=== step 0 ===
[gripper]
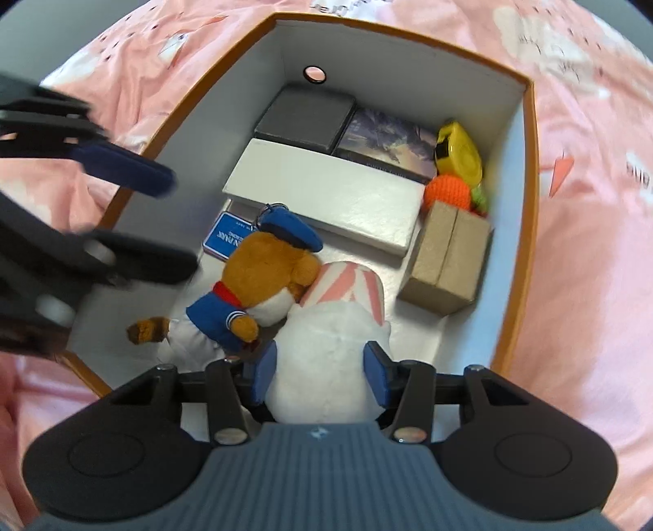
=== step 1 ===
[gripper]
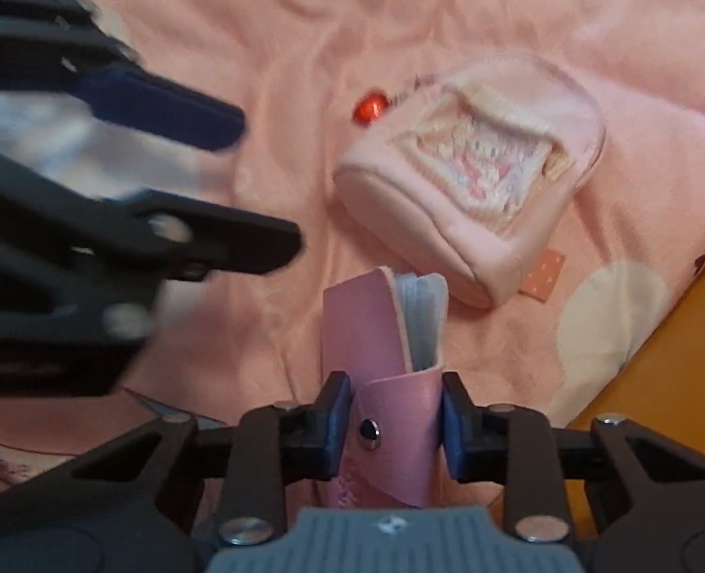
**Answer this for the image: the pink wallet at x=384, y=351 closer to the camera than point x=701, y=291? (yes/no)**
Yes.

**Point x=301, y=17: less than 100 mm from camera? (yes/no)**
No.

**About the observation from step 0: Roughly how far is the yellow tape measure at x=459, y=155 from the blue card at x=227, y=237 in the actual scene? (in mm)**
204

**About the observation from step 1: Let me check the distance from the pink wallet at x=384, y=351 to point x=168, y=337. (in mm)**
86

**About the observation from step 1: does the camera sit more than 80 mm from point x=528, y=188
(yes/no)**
Yes.

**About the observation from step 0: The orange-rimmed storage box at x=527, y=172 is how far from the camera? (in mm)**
141

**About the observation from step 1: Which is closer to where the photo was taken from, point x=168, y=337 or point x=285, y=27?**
point x=168, y=337

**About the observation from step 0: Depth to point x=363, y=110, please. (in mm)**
255

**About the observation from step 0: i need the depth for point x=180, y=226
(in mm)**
210

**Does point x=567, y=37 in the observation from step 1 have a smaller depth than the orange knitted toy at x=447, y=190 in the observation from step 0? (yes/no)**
No.

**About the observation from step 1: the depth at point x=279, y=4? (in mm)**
232

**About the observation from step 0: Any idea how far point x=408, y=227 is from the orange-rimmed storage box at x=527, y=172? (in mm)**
96

